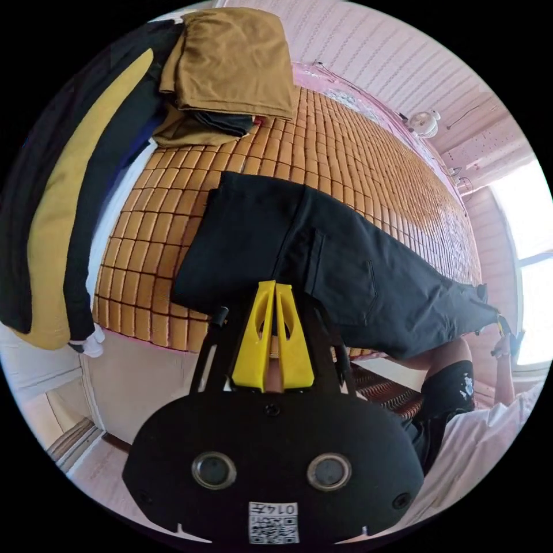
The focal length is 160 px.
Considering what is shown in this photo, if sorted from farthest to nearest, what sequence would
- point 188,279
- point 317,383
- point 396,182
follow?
point 396,182, point 188,279, point 317,383

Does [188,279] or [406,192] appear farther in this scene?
[406,192]

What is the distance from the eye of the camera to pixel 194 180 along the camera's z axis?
0.192 metres

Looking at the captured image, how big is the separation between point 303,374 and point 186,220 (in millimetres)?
213

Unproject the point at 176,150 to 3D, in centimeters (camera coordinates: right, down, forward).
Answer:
(-17.3, -22.5, 18.9)

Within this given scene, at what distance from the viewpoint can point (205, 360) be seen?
0.067 meters

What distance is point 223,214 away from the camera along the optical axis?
0.171m

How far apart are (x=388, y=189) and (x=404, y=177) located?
0.558 ft

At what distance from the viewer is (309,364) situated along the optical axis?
6.6cm

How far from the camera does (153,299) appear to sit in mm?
163

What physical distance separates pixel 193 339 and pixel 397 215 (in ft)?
1.460

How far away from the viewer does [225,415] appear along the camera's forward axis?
42mm

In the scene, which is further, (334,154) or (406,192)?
(406,192)

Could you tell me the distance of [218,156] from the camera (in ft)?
0.669

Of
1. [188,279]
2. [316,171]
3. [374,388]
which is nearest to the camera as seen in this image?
[188,279]

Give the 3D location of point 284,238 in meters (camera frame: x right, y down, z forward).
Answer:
(0.008, -0.047, 0.174)

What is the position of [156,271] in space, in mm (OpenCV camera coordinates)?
(-148, -13, 167)

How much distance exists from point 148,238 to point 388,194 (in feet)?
1.562

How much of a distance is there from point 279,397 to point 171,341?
0.573 ft

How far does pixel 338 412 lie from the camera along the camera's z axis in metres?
0.043

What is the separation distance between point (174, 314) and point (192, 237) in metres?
0.096

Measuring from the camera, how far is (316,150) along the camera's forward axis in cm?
26.0

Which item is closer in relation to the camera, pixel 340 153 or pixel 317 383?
pixel 317 383
